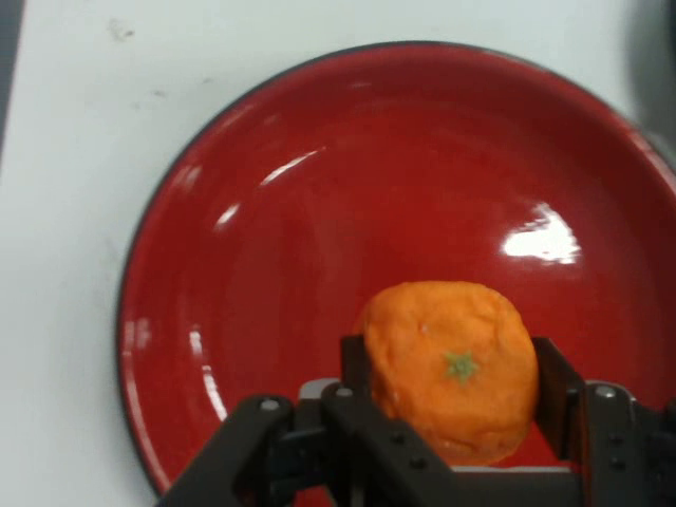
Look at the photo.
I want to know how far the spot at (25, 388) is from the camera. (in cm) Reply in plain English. 29.6 centimetres from the camera.
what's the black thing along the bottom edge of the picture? it's the robot's gripper.
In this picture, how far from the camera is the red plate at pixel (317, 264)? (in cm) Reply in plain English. About 29.2 centimetres.
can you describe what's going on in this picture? a black gripper is holding an orange, citrus-like fruit with a small green star-shaped mark on it. below it is a shiny red dish with a dark rim, sitting on a whitish surface with a few smudges.
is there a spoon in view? no, no spoon here
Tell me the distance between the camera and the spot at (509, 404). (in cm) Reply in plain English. 15.9 centimetres or so.
